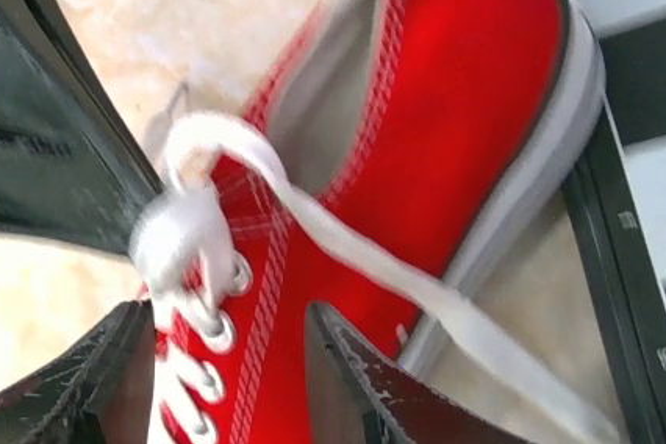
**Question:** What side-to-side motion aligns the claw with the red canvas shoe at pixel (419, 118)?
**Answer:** 46 mm to the right.

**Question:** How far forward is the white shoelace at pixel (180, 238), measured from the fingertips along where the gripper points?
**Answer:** 13 mm.

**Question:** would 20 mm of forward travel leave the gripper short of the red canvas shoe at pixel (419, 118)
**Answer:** Yes.

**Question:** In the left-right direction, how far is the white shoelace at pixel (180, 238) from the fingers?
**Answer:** 10 mm to the left.

